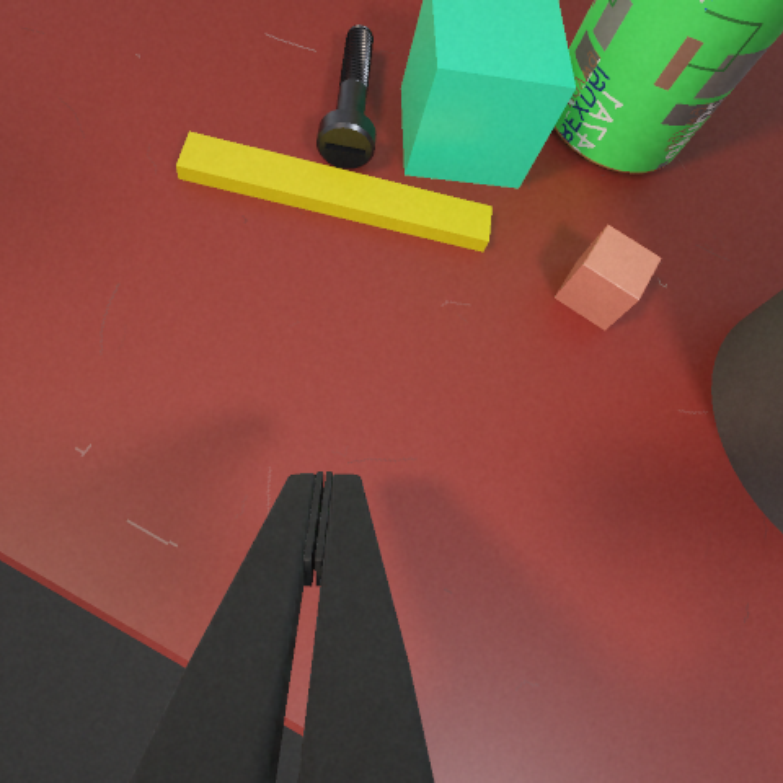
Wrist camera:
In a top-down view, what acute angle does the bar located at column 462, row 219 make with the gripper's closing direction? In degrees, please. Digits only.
9

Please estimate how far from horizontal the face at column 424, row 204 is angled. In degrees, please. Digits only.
0

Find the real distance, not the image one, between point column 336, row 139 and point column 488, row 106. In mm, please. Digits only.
57

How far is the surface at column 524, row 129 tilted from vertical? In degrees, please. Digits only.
0

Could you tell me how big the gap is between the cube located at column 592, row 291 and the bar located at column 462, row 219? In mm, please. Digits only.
33

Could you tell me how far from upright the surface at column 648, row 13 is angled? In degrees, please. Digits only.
0

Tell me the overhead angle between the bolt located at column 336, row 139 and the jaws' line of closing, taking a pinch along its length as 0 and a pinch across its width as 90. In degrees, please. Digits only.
85

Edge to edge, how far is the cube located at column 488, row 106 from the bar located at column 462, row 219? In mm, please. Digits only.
12

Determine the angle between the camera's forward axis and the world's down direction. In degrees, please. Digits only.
26

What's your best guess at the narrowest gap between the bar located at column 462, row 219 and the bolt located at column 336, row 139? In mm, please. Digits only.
5

